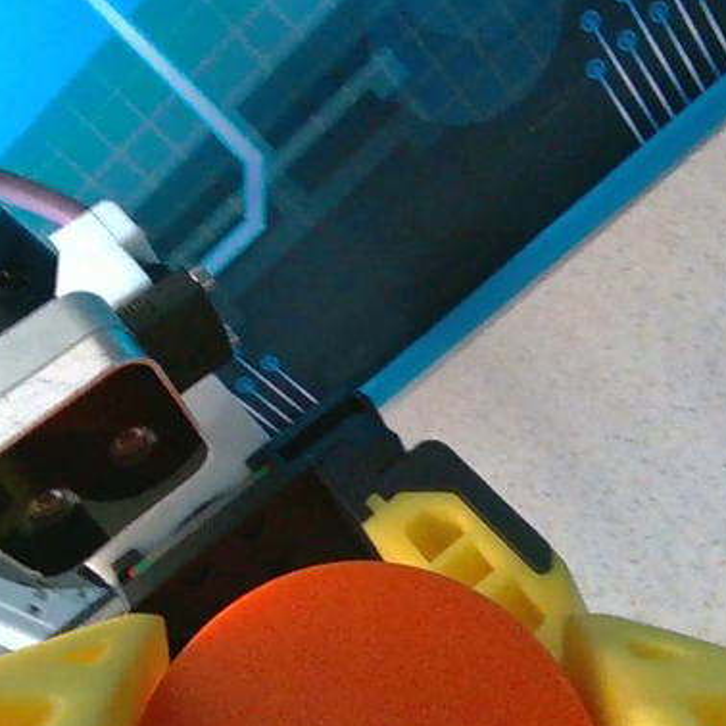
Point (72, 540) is 34.8 centimetres above the tabletop.
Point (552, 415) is 0.0 centimetres above the tabletop.
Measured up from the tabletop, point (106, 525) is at 34.4 centimetres.
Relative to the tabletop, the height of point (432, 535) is 29.6 centimetres.
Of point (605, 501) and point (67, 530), point (67, 530) is higher.
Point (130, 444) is 35.3 centimetres above the tabletop.
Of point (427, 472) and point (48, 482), point (427, 472) is lower.
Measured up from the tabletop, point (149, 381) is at 35.9 centimetres.
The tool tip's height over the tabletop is 33.3 centimetres.
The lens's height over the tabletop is 39.8 centimetres.
